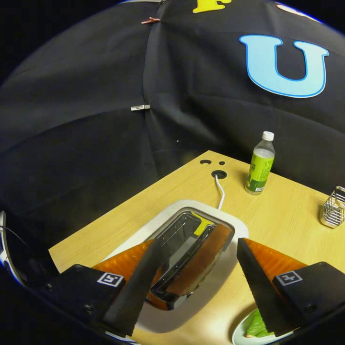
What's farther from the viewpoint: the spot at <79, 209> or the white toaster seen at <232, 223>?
the spot at <79, 209>
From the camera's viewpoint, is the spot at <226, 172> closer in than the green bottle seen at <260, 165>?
no
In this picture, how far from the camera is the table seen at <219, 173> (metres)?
approx. 0.558 metres
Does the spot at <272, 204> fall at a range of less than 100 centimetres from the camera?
yes
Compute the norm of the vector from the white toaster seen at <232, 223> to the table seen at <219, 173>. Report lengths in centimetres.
approx. 40.7 centimetres
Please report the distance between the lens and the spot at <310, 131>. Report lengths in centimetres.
approx. 37.7 centimetres
